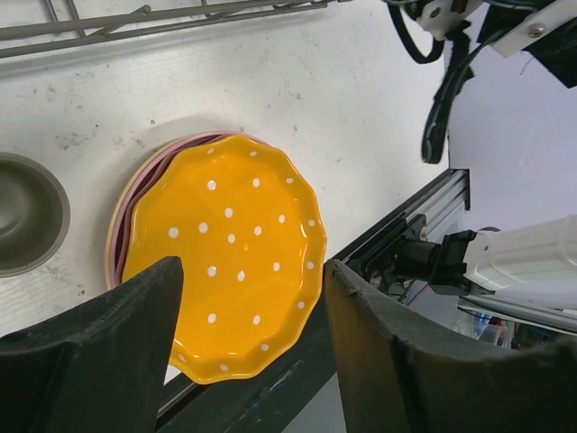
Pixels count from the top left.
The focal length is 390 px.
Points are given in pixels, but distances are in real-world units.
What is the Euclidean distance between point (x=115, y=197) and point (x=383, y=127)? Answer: Around 40.3 cm
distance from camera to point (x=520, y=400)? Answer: Around 4.0 cm
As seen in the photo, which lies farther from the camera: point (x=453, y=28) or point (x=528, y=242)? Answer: Point (x=528, y=242)
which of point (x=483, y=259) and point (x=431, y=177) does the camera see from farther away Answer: Point (x=431, y=177)
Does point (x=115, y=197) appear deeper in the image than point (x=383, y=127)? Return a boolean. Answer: False
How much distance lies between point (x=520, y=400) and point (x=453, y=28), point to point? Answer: Around 20.8 cm
